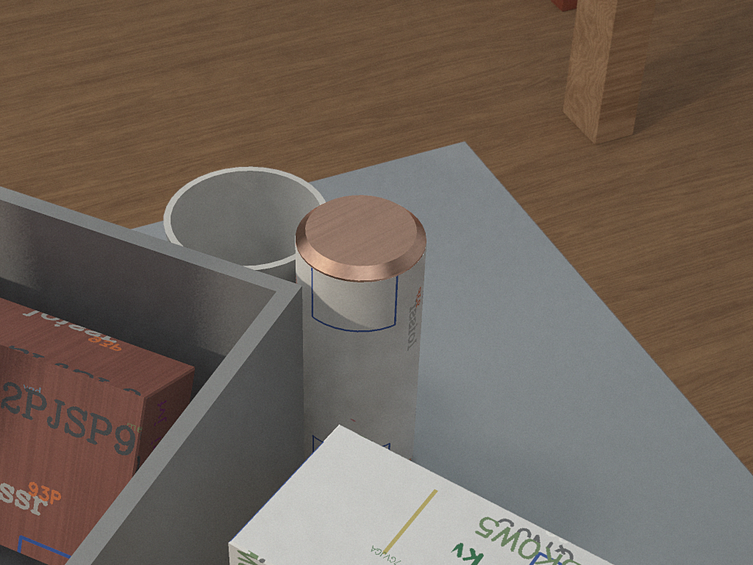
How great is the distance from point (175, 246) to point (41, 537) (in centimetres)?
13.1

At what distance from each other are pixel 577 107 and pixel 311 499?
1.630 m

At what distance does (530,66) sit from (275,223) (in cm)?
154.4

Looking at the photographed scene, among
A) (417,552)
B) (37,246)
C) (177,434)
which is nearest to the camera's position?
(417,552)

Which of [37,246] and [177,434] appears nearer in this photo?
[177,434]

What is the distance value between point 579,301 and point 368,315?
0.208 metres

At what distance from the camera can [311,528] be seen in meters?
0.437

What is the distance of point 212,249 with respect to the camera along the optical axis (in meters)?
0.666

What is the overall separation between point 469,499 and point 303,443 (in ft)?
0.639

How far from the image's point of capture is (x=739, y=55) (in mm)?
2190

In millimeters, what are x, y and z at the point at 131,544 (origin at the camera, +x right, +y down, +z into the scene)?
(-84, 90, 492)

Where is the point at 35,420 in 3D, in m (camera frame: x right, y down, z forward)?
(-0.137, 0.055, 0.575)

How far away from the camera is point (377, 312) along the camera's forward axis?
0.572 metres

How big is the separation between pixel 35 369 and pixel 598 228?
53.98 inches

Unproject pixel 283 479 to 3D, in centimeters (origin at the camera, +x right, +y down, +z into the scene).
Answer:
(-4.0, 8.5, 62.2)

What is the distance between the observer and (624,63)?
1926 mm

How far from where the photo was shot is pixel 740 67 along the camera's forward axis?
85.25 inches

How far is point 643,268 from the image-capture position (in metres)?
1.810

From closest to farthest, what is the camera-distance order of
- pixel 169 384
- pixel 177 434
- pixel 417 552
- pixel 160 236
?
pixel 417 552 < pixel 177 434 < pixel 169 384 < pixel 160 236

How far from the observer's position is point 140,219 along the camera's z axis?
1858 millimetres

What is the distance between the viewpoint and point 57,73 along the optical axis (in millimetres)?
2107

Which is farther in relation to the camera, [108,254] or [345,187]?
[345,187]

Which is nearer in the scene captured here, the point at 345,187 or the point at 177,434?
the point at 177,434
